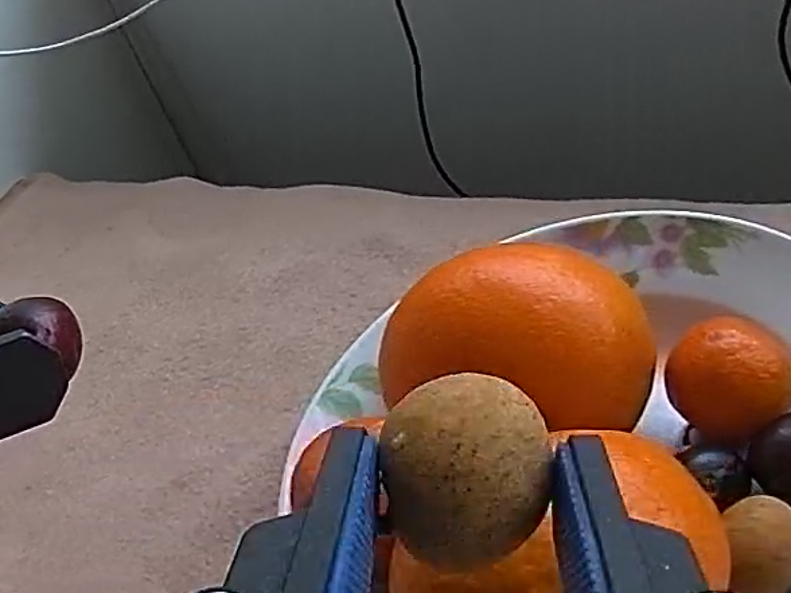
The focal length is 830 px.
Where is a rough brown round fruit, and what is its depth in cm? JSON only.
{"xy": [462, 444], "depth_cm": 11.2}
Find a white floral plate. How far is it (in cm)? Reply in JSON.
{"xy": [693, 262], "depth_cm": 25.7}
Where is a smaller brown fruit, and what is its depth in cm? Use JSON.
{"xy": [768, 541], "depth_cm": 17.3}
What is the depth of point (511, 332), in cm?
20.5
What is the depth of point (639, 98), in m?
0.448
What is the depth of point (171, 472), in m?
0.286
